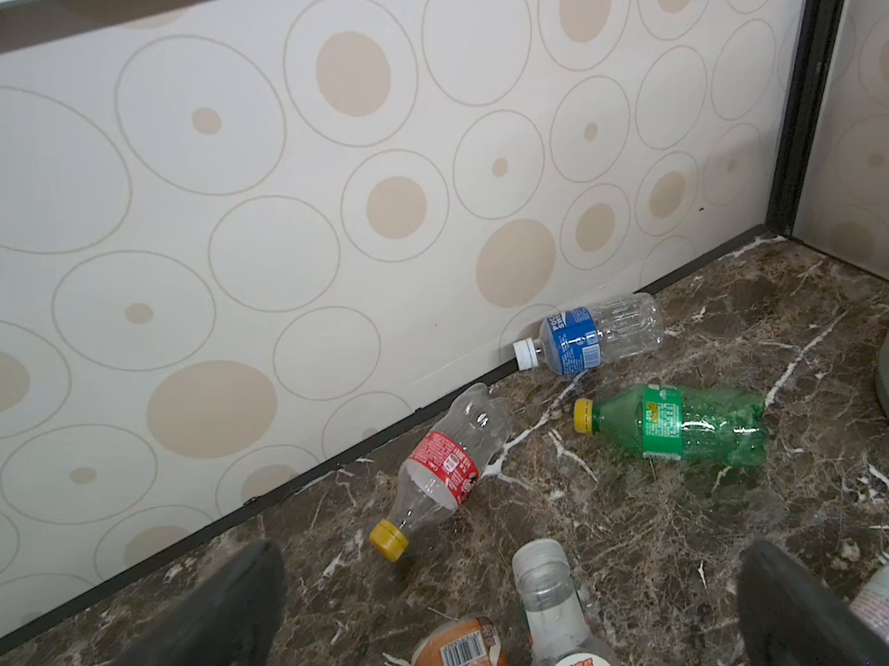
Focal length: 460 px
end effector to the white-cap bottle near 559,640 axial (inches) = 4
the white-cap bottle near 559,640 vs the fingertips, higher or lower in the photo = lower
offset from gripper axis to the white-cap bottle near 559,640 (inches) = right: 1 and down: 9
